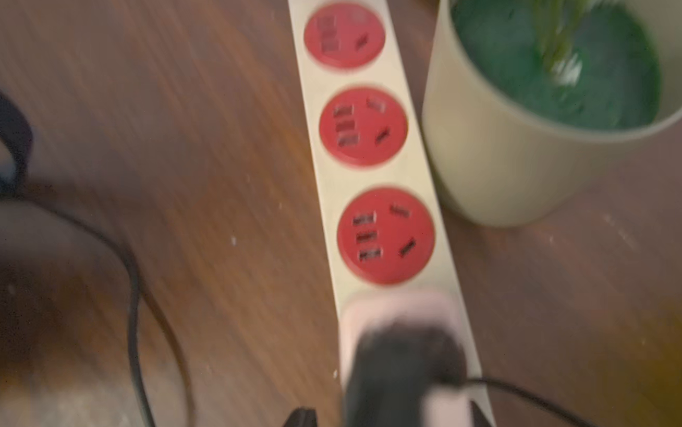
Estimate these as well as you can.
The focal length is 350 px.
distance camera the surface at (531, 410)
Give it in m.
0.138
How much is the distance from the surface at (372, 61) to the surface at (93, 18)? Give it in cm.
17.9
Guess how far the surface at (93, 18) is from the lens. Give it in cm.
22.6
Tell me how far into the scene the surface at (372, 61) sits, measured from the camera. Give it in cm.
16.7
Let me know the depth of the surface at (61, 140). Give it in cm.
19.7
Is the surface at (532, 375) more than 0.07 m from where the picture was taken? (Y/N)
Y.
